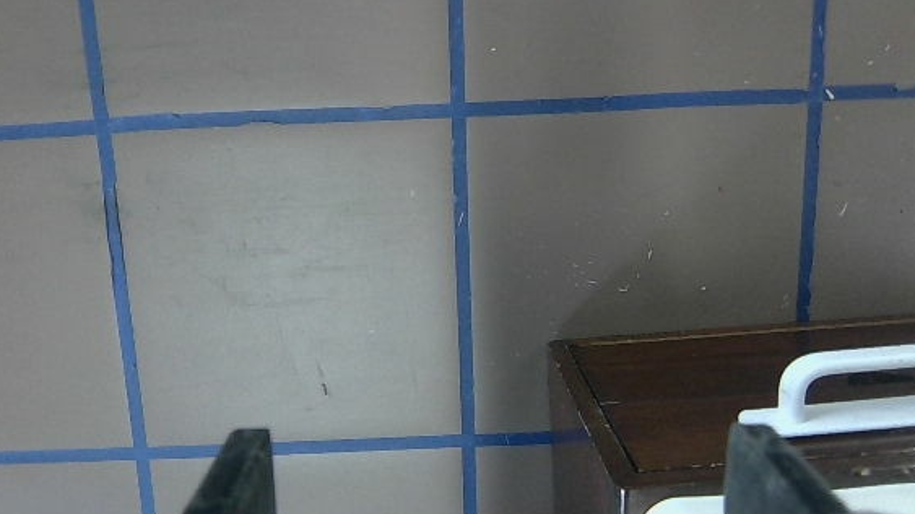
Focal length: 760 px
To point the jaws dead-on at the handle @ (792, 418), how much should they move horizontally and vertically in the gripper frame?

Right by 15.7 cm, down by 8.9 cm

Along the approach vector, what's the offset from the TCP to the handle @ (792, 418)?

20.8 cm

